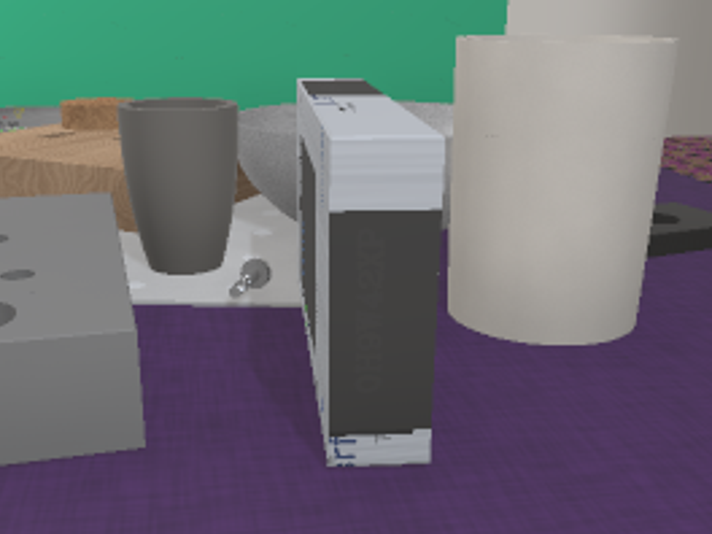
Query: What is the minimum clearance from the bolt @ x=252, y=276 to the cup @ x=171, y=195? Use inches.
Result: 0.9 inches
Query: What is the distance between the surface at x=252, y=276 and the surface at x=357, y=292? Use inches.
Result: 5.7 inches
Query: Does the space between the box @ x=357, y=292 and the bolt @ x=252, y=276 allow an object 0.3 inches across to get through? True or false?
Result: true
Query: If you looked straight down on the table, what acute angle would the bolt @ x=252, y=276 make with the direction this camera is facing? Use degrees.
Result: 12 deg
